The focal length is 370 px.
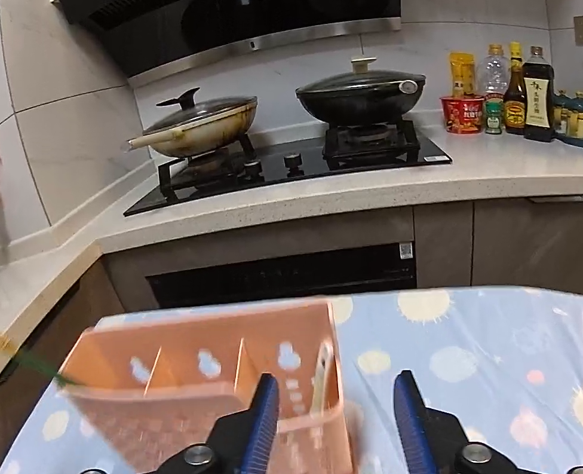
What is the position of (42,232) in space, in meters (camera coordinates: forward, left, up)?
(0.768, 0.617, 0.037)

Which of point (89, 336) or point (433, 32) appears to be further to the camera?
point (433, 32)

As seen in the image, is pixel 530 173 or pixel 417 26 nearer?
pixel 530 173

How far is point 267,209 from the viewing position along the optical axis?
679mm

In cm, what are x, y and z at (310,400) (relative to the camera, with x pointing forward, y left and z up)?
(24.7, -1.2, -11.6)

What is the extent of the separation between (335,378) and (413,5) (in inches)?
45.66

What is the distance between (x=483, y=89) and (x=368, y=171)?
62.1cm

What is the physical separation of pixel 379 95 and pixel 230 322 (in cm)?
66.9

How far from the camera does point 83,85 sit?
909 millimetres

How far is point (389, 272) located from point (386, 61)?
71.6 cm

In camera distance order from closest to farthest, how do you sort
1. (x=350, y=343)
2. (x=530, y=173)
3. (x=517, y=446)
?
(x=517, y=446)
(x=350, y=343)
(x=530, y=173)

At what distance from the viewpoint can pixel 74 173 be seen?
871 mm

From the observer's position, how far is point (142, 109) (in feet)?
3.949

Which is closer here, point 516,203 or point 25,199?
point 516,203

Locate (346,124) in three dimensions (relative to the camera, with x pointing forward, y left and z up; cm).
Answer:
(85.9, -12.5, 27.4)

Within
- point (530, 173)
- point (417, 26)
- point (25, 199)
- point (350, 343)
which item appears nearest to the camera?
point (350, 343)

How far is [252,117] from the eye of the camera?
94.2 centimetres

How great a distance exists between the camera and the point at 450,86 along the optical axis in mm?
1048

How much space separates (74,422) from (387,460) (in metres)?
0.350

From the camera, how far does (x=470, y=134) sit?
932 mm

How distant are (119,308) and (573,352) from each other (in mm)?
886

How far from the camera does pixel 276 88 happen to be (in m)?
1.134

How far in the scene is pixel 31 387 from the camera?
0.497 m
